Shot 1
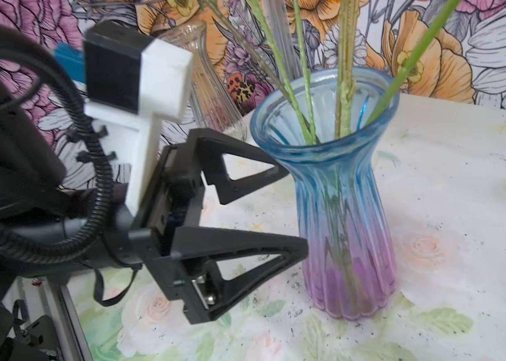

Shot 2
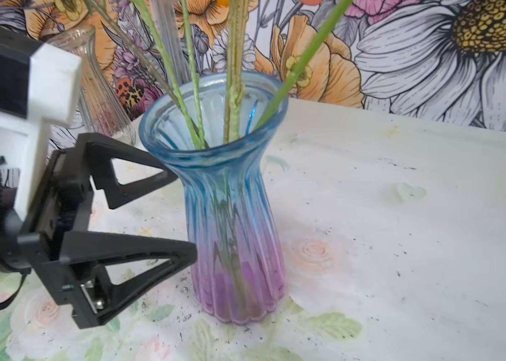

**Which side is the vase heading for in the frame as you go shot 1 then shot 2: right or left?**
left

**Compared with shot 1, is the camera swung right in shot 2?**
yes

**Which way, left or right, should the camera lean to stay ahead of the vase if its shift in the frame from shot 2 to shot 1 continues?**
right

